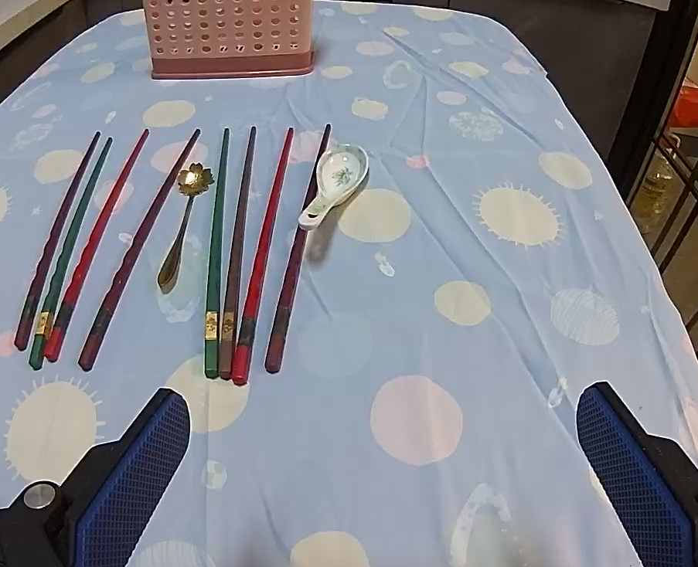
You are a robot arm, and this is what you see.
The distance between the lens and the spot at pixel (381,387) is 0.242 m.
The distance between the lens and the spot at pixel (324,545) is 0.188 m.
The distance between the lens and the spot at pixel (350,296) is 0.281 m.
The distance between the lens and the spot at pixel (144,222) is 0.315 m.
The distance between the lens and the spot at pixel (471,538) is 0.190 m.
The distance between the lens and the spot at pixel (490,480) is 0.208 m.
